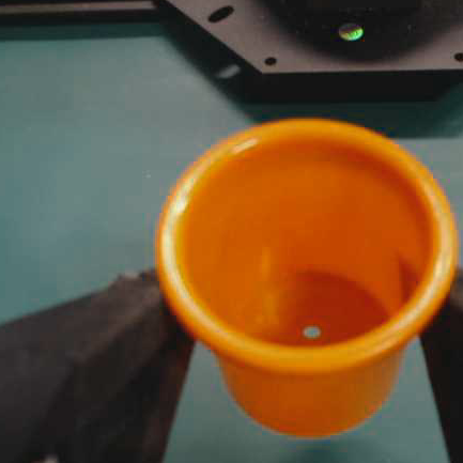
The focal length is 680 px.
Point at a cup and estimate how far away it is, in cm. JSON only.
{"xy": [307, 238], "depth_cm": 14.6}
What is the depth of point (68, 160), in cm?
21.3
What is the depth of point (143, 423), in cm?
11.3
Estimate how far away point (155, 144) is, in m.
0.213
